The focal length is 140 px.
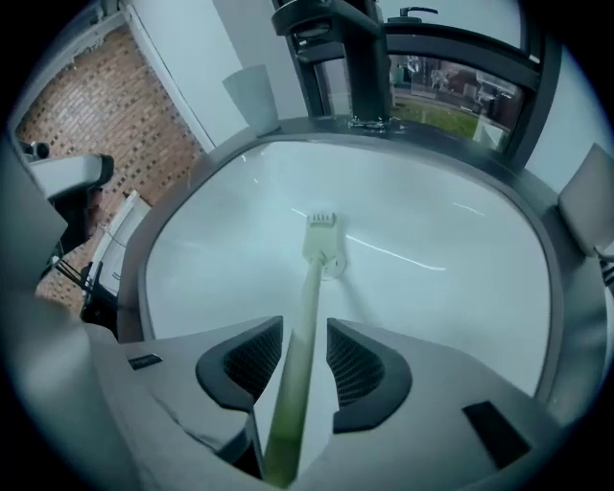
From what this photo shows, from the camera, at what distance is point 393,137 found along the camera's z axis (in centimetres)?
12.7

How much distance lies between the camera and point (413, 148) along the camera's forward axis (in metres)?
0.12

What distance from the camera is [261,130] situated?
0.817 feet

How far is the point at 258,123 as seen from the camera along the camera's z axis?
9.29 inches

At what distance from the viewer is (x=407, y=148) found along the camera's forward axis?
0.12 m
